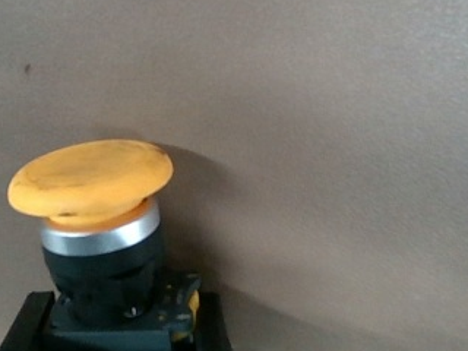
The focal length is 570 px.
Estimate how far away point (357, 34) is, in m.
0.13
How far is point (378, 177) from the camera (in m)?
0.14
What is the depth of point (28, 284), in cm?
16.7
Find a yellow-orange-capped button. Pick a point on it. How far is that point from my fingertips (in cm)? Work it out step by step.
Where the fingertips would meet: at (124, 324), depth ≈ 16.4 cm
Yellow-orange-capped button: at (85, 187), depth ≈ 12.7 cm
Ahead = object depth − fingertip depth = 12.7 − 16.4 = -3.7 cm
Right of the fingertips ≈ -0.6 cm
Down from the fingertips ≈ -4.5 cm
Distance = √(ahead² + right² + down²) = √((-3.7)² + (-0.6)² + (-4.5)²) = 5.9 cm
